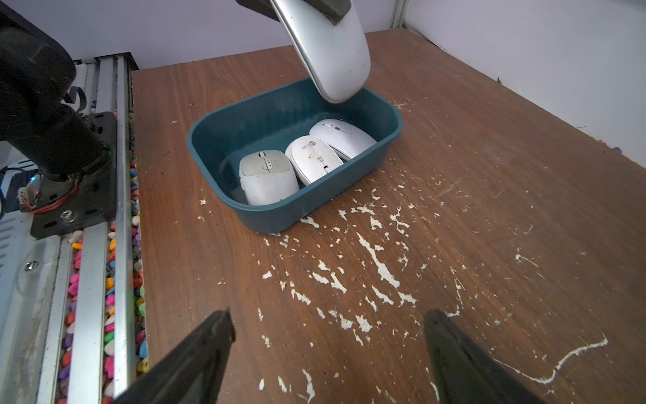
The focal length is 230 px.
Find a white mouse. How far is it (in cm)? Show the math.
Pixel: (267, 177)
Edges: (241, 185), (292, 168)
Span in the image = sqrt((292 - 241)^2 + (185 - 168)^2) = 54 px
Real span: about 6.0 cm
Distance from the camera = focal length * real span / span in the image = 230 * 6.0 / 54 = 25.6 cm
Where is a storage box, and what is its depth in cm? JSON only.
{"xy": [259, 124], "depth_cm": 31.5}
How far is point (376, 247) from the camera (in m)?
0.257
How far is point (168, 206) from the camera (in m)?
0.272
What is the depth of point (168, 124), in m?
0.358
